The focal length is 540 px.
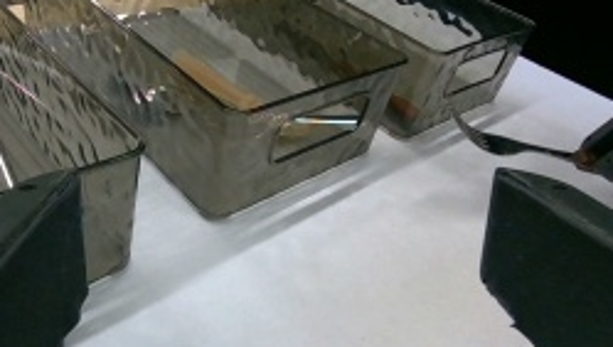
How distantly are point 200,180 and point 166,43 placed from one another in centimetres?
20.9

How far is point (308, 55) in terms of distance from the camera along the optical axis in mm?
413

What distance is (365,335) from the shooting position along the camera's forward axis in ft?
0.894

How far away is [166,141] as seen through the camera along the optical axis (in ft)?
1.008

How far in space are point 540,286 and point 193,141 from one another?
0.222 m

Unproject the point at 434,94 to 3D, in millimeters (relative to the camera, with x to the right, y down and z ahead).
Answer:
(94, -59, 410)

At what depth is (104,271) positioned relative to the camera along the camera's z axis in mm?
251

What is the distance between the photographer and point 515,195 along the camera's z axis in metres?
0.095

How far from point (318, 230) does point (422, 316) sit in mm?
74

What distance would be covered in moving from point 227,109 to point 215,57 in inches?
8.21

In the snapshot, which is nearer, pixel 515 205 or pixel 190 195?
pixel 515 205

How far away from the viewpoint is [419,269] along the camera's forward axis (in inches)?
12.54

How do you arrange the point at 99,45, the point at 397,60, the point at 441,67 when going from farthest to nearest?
the point at 441,67 → the point at 397,60 → the point at 99,45

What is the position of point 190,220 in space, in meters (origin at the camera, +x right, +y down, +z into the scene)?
(-0.067, 0.027, 0.302)

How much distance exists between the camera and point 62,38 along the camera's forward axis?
0.360m

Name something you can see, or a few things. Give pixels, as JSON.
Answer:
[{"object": "fork", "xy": [513, 141]}]

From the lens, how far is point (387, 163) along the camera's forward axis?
1.297 ft

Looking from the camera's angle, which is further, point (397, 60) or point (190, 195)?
point (397, 60)
